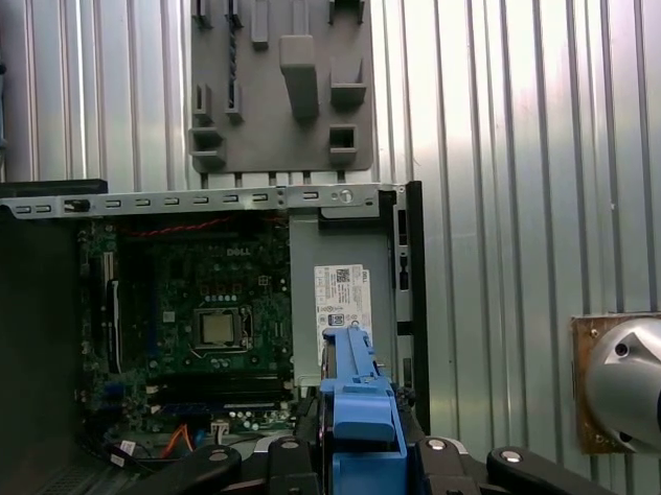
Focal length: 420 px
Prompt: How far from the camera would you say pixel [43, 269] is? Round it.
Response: around 16 inches

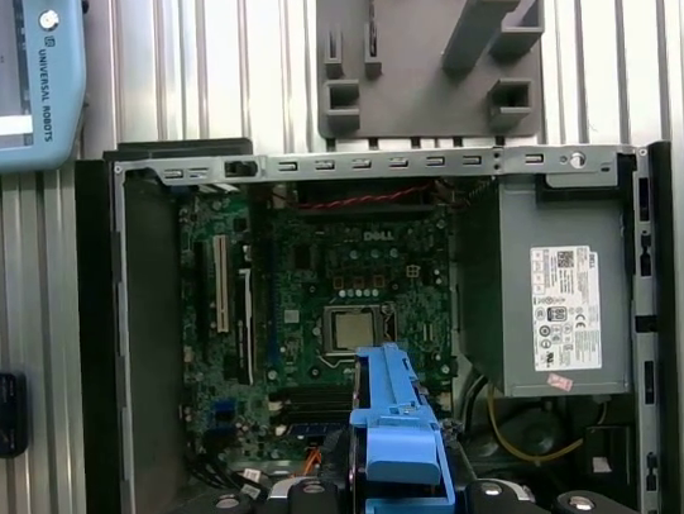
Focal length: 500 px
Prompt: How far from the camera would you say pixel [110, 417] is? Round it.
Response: around 12 inches

